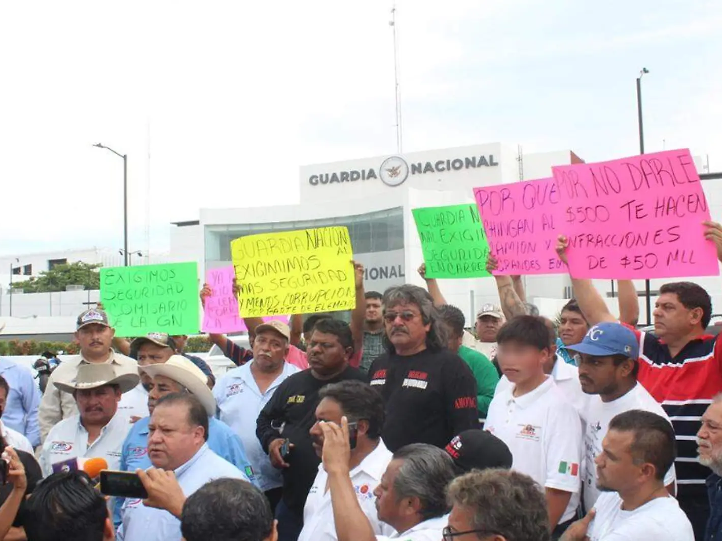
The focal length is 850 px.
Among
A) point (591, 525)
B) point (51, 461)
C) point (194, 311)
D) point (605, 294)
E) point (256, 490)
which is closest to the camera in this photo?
point (256, 490)

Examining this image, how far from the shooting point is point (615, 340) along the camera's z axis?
4.28 metres

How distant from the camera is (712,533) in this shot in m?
3.80

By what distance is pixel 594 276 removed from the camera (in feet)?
18.9

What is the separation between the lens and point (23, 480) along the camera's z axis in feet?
12.8

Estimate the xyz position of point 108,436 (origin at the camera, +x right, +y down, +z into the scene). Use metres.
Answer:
(-1.59, 1.05, 5.43)

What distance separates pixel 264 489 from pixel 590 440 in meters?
2.30

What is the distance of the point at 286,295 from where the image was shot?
731cm

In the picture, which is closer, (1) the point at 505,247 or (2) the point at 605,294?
(1) the point at 505,247

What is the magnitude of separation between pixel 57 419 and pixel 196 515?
4362 millimetres

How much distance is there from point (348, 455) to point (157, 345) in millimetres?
3794

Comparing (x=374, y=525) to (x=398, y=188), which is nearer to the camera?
(x=374, y=525)

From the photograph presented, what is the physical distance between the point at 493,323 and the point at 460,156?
48.8m

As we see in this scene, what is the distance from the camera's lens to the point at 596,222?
5.85 meters

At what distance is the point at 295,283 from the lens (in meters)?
7.29

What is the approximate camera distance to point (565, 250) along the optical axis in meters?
6.02

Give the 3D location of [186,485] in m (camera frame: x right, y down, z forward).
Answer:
(-0.83, 1.03, 4.09)

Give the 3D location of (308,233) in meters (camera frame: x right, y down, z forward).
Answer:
(-0.45, -0.31, 7.22)

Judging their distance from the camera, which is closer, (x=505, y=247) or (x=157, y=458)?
(x=157, y=458)

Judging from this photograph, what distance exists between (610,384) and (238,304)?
4.52m

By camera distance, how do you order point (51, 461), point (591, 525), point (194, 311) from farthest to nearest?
1. point (194, 311)
2. point (51, 461)
3. point (591, 525)

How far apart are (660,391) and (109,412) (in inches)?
135

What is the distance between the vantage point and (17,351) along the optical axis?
37.0 meters
